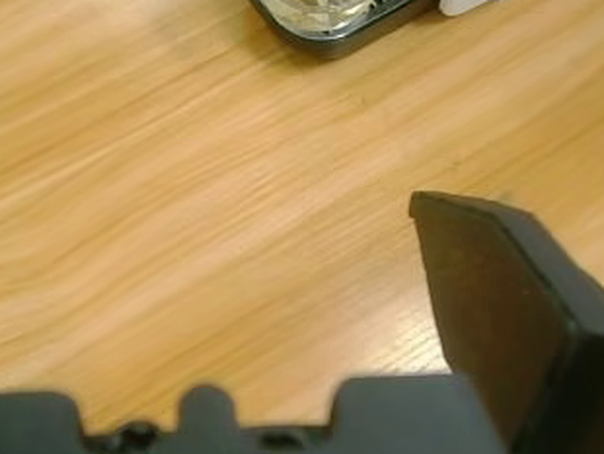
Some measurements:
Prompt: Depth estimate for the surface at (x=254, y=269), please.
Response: 30.0 centimeters.

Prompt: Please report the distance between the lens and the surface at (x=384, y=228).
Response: 32.1 centimeters.

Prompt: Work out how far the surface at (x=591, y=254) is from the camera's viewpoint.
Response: 33.5 centimeters.

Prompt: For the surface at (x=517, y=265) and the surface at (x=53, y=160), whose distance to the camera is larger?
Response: The surface at (x=53, y=160).

